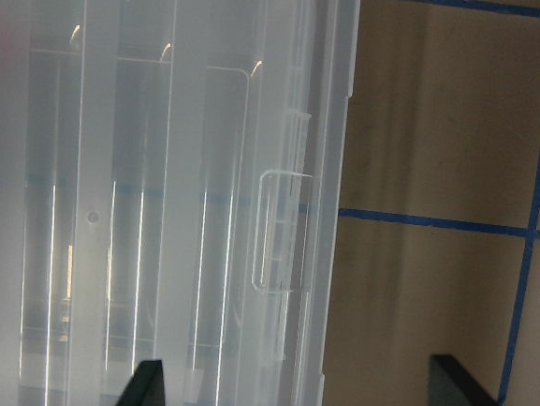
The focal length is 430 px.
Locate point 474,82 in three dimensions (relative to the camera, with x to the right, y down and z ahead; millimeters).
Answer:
(223, -131, 480)

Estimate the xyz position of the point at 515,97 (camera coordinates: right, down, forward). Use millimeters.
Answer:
(269, -116, 483)

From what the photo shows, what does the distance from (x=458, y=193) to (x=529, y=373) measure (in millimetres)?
230

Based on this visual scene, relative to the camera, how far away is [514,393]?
1.673 ft

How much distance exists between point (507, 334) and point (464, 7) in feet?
1.207

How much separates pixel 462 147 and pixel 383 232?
12.7 cm

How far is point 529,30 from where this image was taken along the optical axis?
0.477 meters

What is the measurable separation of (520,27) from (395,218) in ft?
0.801

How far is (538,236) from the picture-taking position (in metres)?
0.496

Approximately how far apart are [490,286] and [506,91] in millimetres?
218

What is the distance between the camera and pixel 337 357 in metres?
0.501

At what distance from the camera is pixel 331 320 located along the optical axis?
0.497 m

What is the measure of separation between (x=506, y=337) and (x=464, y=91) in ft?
0.933

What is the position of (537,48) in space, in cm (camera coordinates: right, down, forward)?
(29.1, -16.8, 47.9)

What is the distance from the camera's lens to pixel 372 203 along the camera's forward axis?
0.487 m

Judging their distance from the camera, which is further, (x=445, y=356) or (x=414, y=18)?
(x=414, y=18)

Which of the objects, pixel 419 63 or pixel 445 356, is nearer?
pixel 445 356

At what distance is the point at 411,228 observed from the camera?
0.491m

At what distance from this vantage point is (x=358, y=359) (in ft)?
1.646

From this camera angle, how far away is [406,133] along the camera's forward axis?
483 mm

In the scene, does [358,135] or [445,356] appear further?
[358,135]
